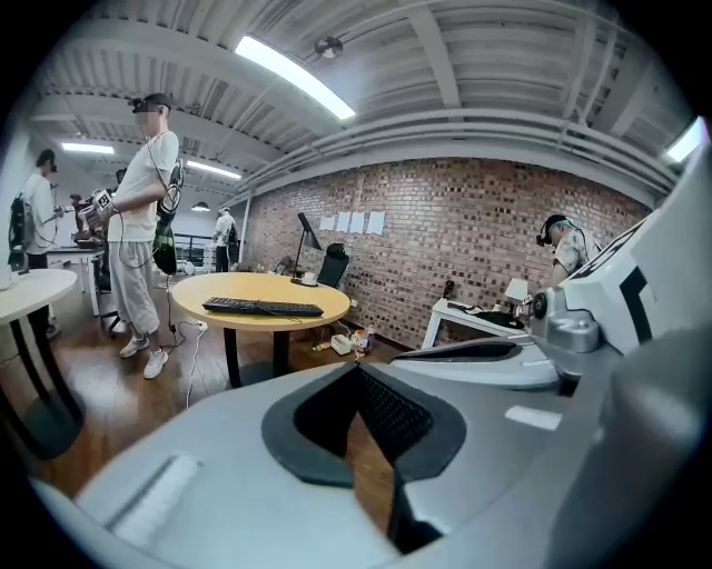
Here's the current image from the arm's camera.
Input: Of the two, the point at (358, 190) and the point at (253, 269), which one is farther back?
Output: The point at (253, 269) is the farther one.
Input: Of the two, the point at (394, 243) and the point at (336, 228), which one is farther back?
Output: The point at (336, 228) is the farther one.
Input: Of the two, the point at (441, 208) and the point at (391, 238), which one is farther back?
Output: The point at (391, 238) is the farther one.
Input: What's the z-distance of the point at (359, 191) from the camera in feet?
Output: Approximately 7.6 feet.
